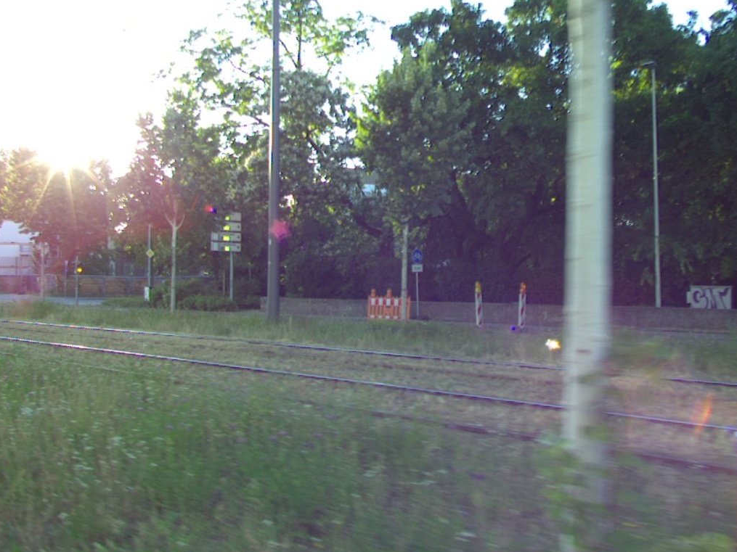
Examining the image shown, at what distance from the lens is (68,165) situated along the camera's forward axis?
103 feet

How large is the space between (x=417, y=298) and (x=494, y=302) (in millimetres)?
4558

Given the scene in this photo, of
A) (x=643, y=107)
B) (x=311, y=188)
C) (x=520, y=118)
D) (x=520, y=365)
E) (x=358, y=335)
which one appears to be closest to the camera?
(x=520, y=365)

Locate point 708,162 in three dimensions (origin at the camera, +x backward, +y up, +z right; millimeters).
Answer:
(-25494, 3852, 11899)

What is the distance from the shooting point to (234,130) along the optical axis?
156 ft

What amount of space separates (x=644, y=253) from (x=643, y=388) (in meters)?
18.5

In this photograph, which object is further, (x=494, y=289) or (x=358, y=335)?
(x=494, y=289)

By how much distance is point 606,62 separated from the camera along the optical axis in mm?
2676

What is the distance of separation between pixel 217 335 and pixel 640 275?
1621cm

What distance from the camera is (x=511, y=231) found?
36.6 meters

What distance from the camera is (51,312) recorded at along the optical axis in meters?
24.7

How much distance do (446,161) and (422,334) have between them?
4.00 meters

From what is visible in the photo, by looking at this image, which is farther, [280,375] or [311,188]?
[311,188]

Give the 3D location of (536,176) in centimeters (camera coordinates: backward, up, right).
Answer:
(-2620, 350, 605)

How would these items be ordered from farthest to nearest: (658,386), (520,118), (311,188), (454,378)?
(311,188)
(520,118)
(454,378)
(658,386)

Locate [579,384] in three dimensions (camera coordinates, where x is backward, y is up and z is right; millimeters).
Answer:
(-8771, -1274, 2534)

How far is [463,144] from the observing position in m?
16.8

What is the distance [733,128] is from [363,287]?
1719 centimetres

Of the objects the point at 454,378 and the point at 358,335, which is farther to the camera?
the point at 358,335

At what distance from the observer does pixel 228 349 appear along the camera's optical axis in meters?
13.8

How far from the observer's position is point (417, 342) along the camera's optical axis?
15.4 m

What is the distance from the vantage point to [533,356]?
41.9 ft

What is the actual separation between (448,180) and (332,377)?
881 centimetres
